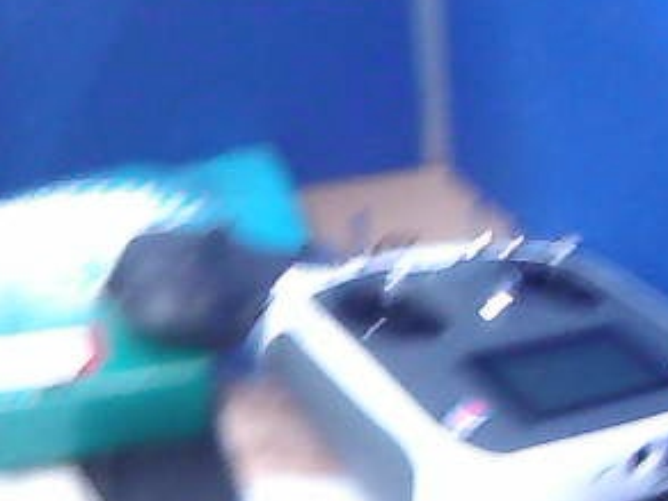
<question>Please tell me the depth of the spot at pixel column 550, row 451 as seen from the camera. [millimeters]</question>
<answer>Depth: 349 mm.</answer>
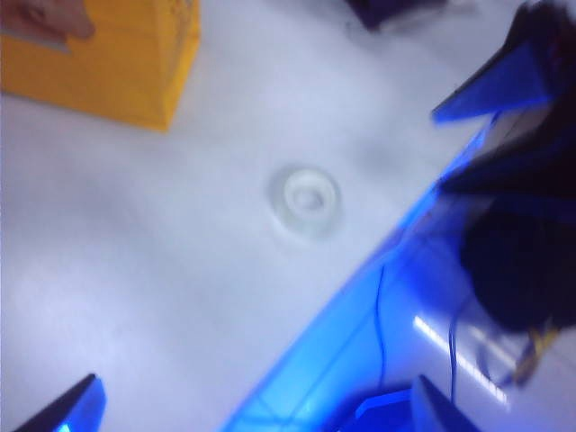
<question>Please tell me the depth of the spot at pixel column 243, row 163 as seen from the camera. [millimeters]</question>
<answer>Depth: 305 mm.</answer>
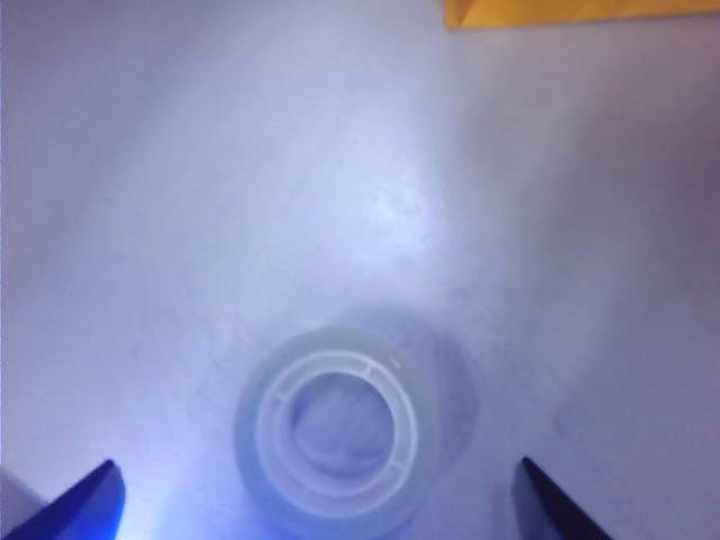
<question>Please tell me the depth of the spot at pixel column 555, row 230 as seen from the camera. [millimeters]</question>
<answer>Depth: 137 mm.</answer>
